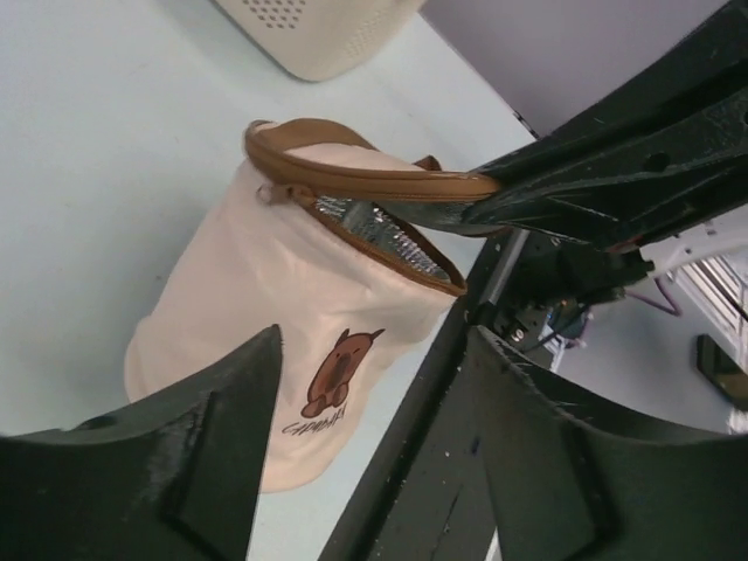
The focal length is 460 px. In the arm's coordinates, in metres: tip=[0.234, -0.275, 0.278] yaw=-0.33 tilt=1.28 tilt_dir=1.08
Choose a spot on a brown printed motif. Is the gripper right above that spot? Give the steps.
Brown printed motif: pixel (329, 388)
Spot straight below the gripper: (218, 408)
Error right in the image ≈ 0.028 m
Error up in the image ≈ -0.002 m
Image right, in the arm's axes = (cos(yaw), sin(yaw)) = (cos(-0.33), sin(-0.33)) = (0.946, -0.324)
Image up, in the arm's axes = (-sin(yaw), cos(yaw)) = (0.324, 0.946)
Move = error right · image right + error up · image up = 0.028 · (0.946, -0.324) + (-0.002) · (0.324, 0.946) = (0.026, -0.011) m
Target = tip + move = (0.234, -0.275) + (0.026, -0.011) = (0.260, -0.286) m
Length of the move = √(0.026² + (-0.011)²) = 0.028 m
Lined up (within 0.02 m)? 0.028 ≥ 0.02, so no
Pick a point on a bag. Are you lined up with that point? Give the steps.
Bag: pixel (297, 251)
Spot straight below the gripper: (218, 408)
Error right in the image ≈ -0.008 m (as if seen from straight overhead; perspective puts the point's pixel right of the landing spot)
Error up in the image ≈ 0.054 m
Image right, in the arm's axes = (cos(yaw), sin(yaw)) = (cos(-0.33), sin(-0.33)) = (0.946, -0.324)
Image up, in the arm's axes = (-sin(yaw), cos(yaw)) = (0.324, 0.946)
Move = error right · image right + error up · image up = -0.008 · (0.946, -0.324) + 0.054 · (0.324, 0.946) = (0.010, 0.054) m
Target = tip + move = (0.234, -0.275) + (0.010, 0.054) = (0.244, -0.221) m
Length of the move = √(0.010² + 0.054²) = 0.055 m
Lined up (within 0.02 m)? 0.055 ≥ 0.02, so no
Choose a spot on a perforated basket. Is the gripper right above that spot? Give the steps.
Perforated basket: pixel (318, 40)
Spot straight below the gripper: (218, 408)
Error right in the image ≈ 0.040 m
Error up in the image ≈ 0.345 m
Image right, in the arm's axes = (cos(yaw), sin(yaw)) = (cos(-0.33), sin(-0.33)) = (0.946, -0.324)
Image up, in the arm's axes = (-sin(yaw), cos(yaw)) = (0.324, 0.946)
Move = error right · image right + error up · image up = 0.040 · (0.946, -0.324) + 0.345 · (0.324, 0.946) = (0.150, 0.313) m
Target = tip + move = (0.234, -0.275) + (0.150, 0.313) = (0.384, 0.038) m
Length of the move = √(0.150² + 0.313²) = 0.347 m
Lined up (within 0.02 m)? 0.347 ≥ 0.02, so no
